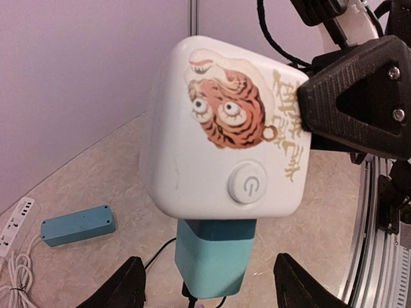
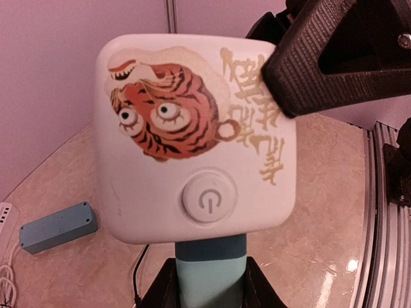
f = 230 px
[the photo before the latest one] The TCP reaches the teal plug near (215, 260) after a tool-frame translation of 0.00 metres to the right, 0.01 metres up and 0.00 metres back.
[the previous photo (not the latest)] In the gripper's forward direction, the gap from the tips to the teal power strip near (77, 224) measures 0.22 metres.
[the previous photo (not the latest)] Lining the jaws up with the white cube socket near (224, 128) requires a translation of 0.00 metres to the right and 0.07 metres up.
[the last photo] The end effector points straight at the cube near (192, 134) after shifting 0.00 metres to the left and 0.07 metres up.
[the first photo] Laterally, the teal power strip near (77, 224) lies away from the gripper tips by 0.25 metres to the left.
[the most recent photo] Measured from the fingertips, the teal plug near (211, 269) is 0.02 metres away.
